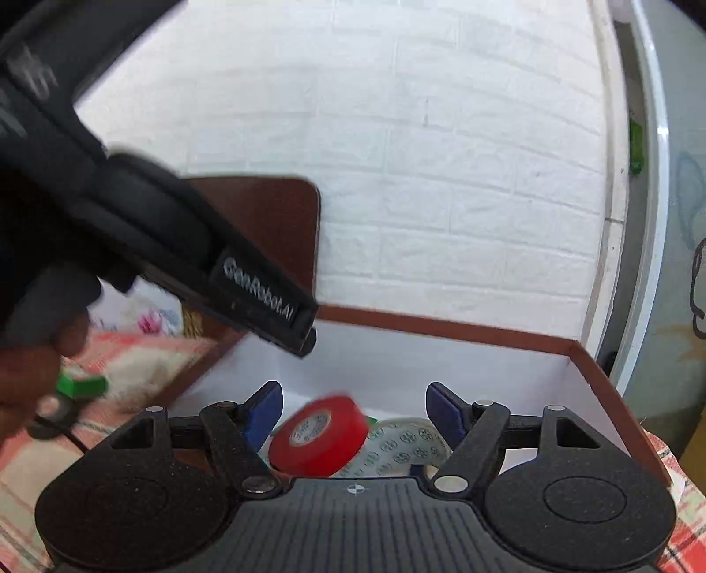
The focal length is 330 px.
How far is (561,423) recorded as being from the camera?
0.076 metres

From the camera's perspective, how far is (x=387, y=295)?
0.482m

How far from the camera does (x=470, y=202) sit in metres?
0.439

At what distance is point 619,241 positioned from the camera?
17.47 inches

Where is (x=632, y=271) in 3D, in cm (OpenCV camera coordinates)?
(51.2, -7.3, 45.7)

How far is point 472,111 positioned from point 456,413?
45.6 cm

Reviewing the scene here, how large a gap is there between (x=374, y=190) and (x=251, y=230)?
0.583ft

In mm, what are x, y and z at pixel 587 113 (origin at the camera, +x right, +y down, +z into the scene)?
(390, -339, 386)

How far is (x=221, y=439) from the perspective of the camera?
0.237 feet

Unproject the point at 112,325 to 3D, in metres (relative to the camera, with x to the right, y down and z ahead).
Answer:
(-0.410, 0.025, 0.429)

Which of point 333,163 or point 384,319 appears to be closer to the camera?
point 384,319

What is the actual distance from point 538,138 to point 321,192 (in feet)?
1.140

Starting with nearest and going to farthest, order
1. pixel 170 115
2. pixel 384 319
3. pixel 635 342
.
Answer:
1. pixel 384 319
2. pixel 170 115
3. pixel 635 342

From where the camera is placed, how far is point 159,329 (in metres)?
0.436

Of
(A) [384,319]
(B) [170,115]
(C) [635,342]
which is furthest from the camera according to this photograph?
(C) [635,342]

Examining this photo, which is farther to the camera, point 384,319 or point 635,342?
point 635,342

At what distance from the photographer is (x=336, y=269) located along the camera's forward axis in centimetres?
45.9

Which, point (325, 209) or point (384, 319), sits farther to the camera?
point (325, 209)

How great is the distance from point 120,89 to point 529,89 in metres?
0.658

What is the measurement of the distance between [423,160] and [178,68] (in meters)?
0.407

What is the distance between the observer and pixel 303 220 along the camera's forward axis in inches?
16.28

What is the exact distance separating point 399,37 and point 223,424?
51.4cm

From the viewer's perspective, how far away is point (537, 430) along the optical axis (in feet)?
0.259
